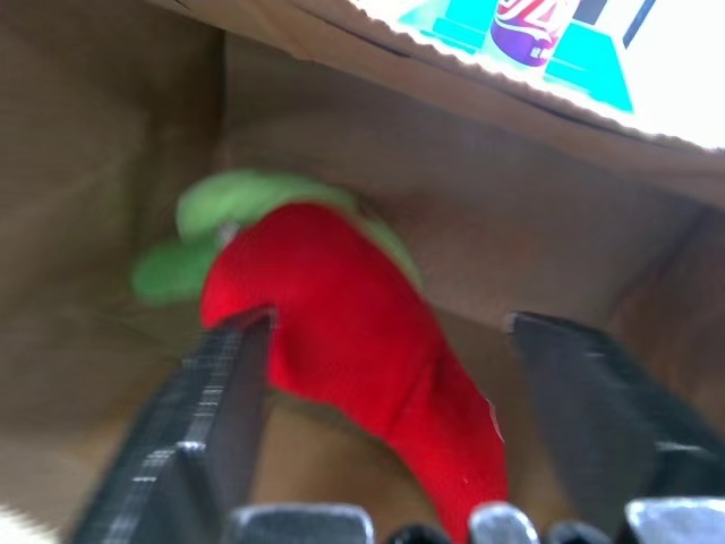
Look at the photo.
the camera and point [406, 406] less than 5.5 cm apart?
A) No B) Yes
Answer:
A
Say the depth of point [136, 271].
A) 12.9 cm B) 21.1 cm C) 34.5 cm
Answer:
B
So is point [292, 283] further from the camera than 20 cm, would you say?
A) Yes B) No
Answer:
B
Point [338, 286] is less than 30 cm from camera, true?
A) Yes B) No
Answer:
A
Given point [370, 342] and point [143, 443], return the one closer to the camera.
A) point [370, 342] B) point [143, 443]
Answer:
B
Find the depth of point [276, 297].
A) 12.7 cm B) 24.9 cm
Answer:
A
